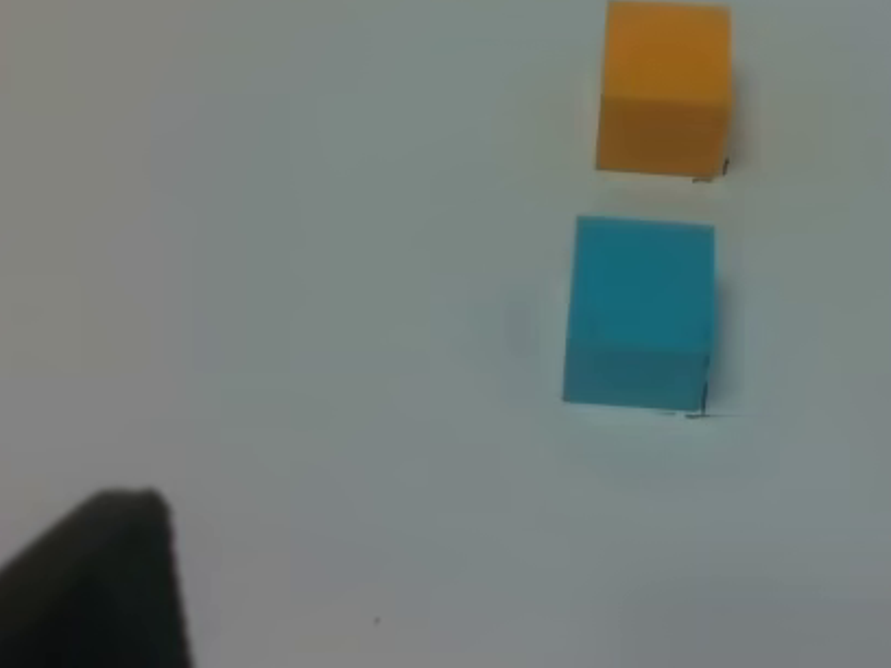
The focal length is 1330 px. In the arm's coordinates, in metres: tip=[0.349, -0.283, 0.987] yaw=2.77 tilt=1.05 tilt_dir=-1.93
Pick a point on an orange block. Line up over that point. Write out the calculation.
Orange block: pixel (664, 101)
Spot straight below the gripper: below the image
Error right in the image ≈ 0.031 m
Error up in the image ≈ 0.223 m
Image right, in the arm's axes = (cos(yaw), sin(yaw)) = (cos(2.77), sin(2.77)) = (-0.932, 0.363)
Image up, in the arm's axes = (-sin(yaw), cos(yaw)) = (-0.363, -0.932)
Move = error right · image right + error up · image up = 0.031 · (-0.932, 0.363) + 0.223 · (-0.363, -0.932) = (-0.110, -0.197) m
New position = tip + move = (0.349, -0.283) + (-0.110, -0.197) = (0.239, -0.480) m
Length of the move = √((-0.110)² + (-0.197)²) = 0.226 m
Lined up to begin with (within 0.02 m)? 0.226 ≥ 0.02, so no
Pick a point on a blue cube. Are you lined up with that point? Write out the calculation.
Blue cube: pixel (640, 339)
Spot straight below the gripper: below the image
Error right in the image ≈ 0.021 m
Error up in the image ≈ 0.142 m
Image right, in the arm's axes = (cos(yaw), sin(yaw)) = (cos(2.77), sin(2.77)) = (-0.932, 0.363)
Image up, in the arm's axes = (-sin(yaw), cos(yaw)) = (-0.363, -0.932)
Move = error right · image right + error up · image up = 0.021 · (-0.932, 0.363) + 0.142 · (-0.363, -0.932) = (-0.071, -0.125) m
New position = tip + move = (0.349, -0.283) + (-0.071, -0.125) = (0.278, -0.408) m
Length of the move = √((-0.071)² + (-0.125)²) = 0.144 m
Lined up (within 0.02 m)? 0.144 ≥ 0.02, so no
